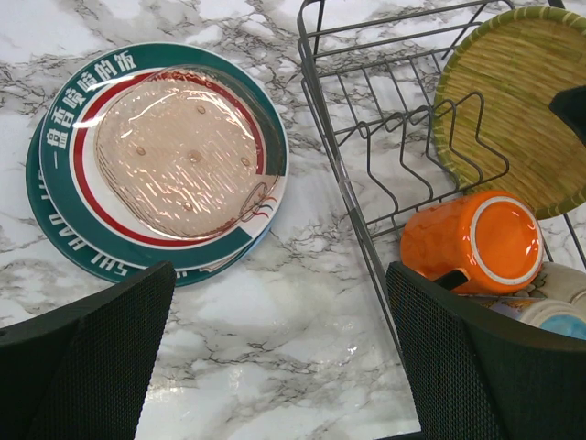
**Question:** Would the green-rimmed white plate at (88, 206) appear on the left or right if this photo were shown mirrored?
**Answer:** right

**Question:** Rotating the image by a half turn, which half holds the green-rimmed white plate at (88, 206), left or right?
**Answer:** right

